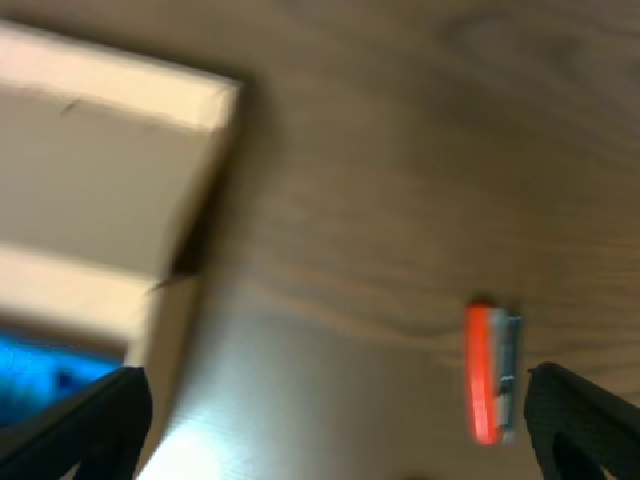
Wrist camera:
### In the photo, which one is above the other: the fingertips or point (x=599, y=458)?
The fingertips.

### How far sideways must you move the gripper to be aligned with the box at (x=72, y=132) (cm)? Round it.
18cm to the left.

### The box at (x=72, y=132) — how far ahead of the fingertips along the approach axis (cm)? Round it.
Approx. 22cm.

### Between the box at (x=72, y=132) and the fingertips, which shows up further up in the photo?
The box at (x=72, y=132).

